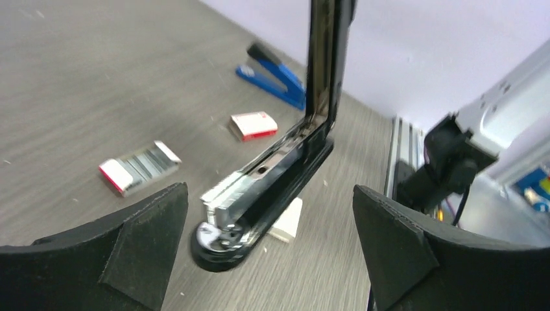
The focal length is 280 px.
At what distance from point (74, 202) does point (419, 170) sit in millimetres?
458

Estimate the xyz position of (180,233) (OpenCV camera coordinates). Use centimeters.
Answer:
(-4.6, 3.8, 13.8)

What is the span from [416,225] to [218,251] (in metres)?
0.10

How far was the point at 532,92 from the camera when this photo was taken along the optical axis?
1.049 ft

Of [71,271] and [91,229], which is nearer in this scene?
[71,271]

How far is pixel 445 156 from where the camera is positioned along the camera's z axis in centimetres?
38.2

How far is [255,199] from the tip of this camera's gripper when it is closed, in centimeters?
2.2

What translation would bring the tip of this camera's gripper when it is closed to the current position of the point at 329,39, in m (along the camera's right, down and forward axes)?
(0.040, -0.097, 0.039)

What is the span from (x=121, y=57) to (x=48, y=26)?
10.6 cm

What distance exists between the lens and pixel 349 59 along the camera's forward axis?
68.2 cm

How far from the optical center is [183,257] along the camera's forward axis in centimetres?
26.0

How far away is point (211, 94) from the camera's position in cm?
45.7

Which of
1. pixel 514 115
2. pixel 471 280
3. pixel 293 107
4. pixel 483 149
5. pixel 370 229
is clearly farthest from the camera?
pixel 293 107

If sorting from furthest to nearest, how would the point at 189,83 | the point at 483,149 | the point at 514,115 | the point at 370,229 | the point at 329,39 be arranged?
the point at 189,83
the point at 483,149
the point at 514,115
the point at 329,39
the point at 370,229

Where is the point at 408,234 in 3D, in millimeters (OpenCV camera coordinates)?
(42, 24, 88)

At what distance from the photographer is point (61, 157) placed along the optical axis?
0.28 meters

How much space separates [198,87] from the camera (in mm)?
458

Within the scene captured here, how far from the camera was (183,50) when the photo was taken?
0.52 meters

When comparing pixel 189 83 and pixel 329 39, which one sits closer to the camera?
pixel 329 39

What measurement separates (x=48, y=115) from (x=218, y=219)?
0.920 ft

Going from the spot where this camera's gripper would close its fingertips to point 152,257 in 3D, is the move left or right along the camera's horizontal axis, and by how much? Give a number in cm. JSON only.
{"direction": "left", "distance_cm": 4.4}

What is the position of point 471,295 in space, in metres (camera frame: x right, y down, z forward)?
(0.044, 0.031, 0.061)

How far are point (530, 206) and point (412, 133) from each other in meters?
0.34

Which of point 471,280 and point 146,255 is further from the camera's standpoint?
point 146,255

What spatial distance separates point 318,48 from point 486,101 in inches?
11.76

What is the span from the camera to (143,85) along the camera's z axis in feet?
1.32

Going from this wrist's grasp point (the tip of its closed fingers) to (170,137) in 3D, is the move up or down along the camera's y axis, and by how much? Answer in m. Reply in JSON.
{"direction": "up", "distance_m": 0.044}
